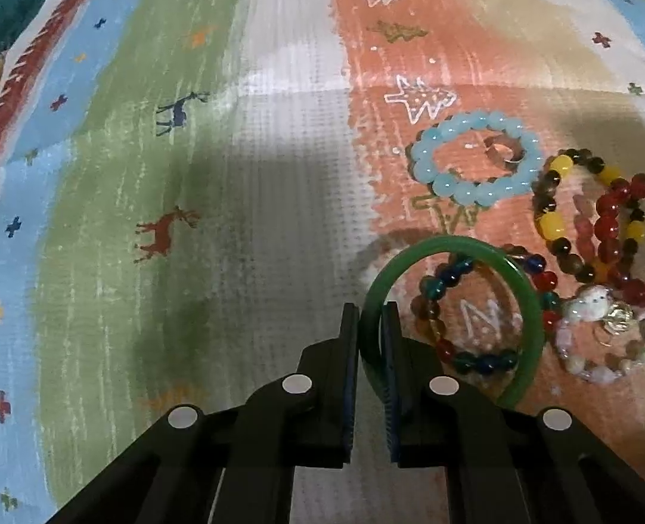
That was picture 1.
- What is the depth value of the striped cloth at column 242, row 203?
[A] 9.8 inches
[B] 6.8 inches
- B
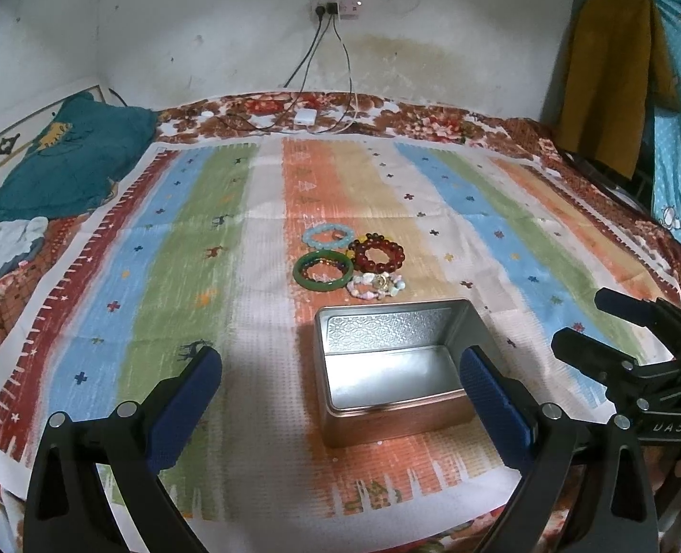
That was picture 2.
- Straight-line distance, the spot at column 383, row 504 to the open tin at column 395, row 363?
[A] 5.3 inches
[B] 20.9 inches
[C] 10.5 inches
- A
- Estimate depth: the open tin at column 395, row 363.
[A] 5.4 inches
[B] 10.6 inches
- B
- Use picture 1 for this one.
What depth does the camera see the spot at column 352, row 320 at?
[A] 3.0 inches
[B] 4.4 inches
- B
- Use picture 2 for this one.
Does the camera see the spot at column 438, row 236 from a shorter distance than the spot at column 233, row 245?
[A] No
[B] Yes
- A
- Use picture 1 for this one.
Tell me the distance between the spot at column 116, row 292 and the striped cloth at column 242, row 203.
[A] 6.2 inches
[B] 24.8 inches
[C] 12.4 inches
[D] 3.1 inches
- D
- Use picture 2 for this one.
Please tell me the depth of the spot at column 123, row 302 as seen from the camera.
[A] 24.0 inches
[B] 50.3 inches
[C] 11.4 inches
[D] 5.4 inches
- C
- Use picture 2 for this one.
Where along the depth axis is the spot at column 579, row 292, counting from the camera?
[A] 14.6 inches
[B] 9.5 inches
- A
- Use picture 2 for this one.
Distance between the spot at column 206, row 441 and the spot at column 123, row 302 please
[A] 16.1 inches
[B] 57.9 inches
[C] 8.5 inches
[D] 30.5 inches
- C
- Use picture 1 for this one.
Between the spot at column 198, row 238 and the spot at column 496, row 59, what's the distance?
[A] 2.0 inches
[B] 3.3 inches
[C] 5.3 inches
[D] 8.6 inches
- D
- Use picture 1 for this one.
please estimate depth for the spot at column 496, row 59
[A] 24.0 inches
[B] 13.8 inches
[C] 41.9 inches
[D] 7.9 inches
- D
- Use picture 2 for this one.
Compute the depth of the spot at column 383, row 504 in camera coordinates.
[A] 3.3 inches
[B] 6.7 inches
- B
